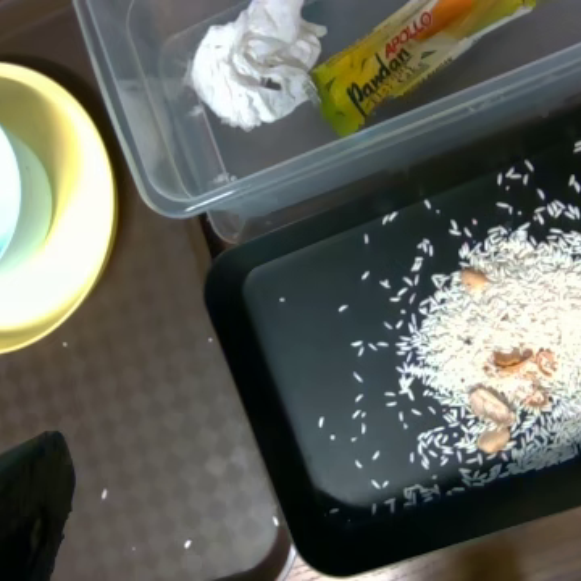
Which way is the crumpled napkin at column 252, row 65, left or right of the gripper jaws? left
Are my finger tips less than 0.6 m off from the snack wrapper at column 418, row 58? yes
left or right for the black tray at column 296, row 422 left
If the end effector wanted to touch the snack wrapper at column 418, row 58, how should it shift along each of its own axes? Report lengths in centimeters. 5.0 cm to the right, 6.7 cm up and 24.1 cm forward
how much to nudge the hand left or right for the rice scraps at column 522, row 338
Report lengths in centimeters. 11.1 cm to the right
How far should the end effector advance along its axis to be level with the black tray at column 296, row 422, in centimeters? approximately 18.3 cm
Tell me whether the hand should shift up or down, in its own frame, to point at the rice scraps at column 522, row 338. down
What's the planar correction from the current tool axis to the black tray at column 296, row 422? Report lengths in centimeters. 1.8 cm to the left and 13.4 cm down
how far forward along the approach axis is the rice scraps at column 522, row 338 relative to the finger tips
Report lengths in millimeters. approximately 187 mm
